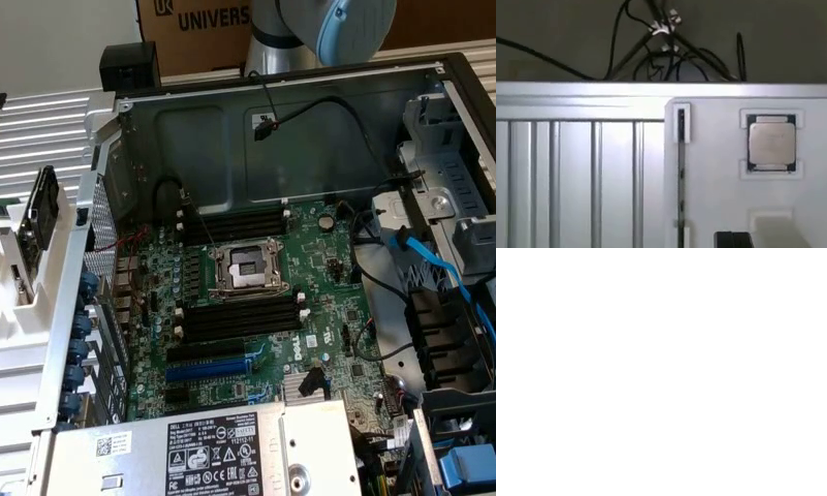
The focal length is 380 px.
- From the camera, how far is the CPU chip seen at (770, 144), in cm?
= 33.9
- I need the actual distance from the CPU chip seen at (770, 144) to the white fixture seen at (822, 184), not the on-screen one. Use cm.
= 6.7
- The spot at (749, 79) — depth, in cm?
= 118.6
- ok so the spot at (774, 6) and the white fixture seen at (822, 184), which one is further away from the camera in this shot
= spot at (774, 6)
- Depth of the spot at (788, 121) from the viewer, in cm?
= 33.8
- From the camera, how far is the spot at (820, 188), in cm?
= 35.0
